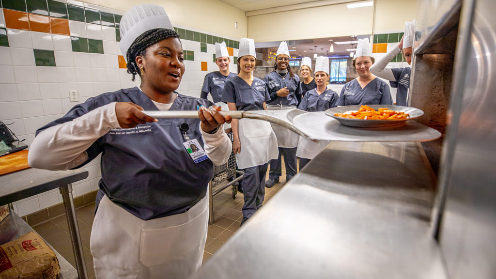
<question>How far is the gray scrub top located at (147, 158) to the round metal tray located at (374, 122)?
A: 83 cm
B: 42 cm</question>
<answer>A</answer>
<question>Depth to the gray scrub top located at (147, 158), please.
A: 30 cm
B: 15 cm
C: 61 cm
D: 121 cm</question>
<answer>D</answer>
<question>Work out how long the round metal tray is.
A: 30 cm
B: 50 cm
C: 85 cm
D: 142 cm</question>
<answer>A</answer>
